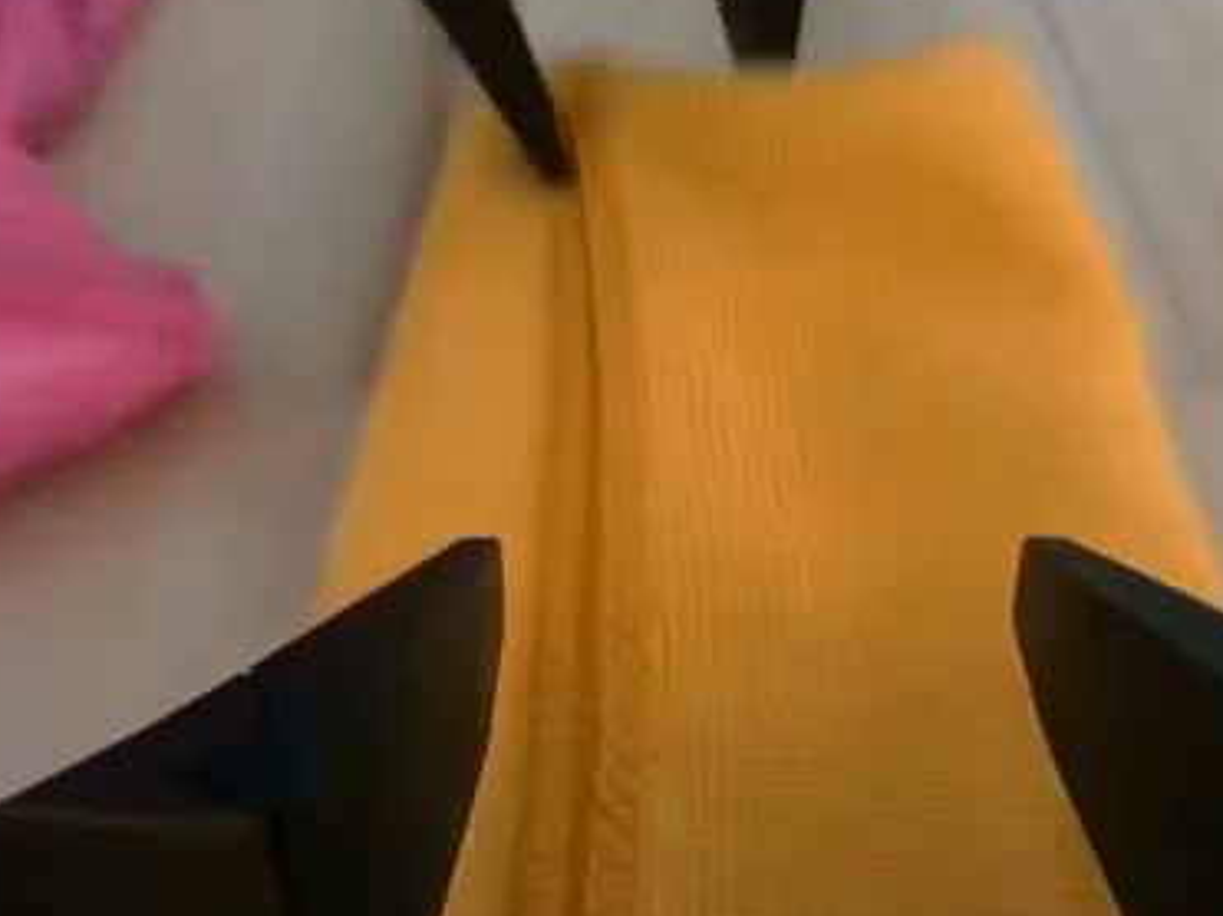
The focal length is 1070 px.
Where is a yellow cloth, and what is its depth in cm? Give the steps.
Location: (763, 383)
Opposite edges: (344, 514), (1198, 514)
Size in pixels = 1198 - 344 = 854 px
Physical size ~ 11.8 cm
Distance = focal length * physical size / size in pixels = 1070 * 11.8 / 854 = 14.8 cm
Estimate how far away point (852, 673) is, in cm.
13.1
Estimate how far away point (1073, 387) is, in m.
0.155
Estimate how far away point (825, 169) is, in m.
0.175
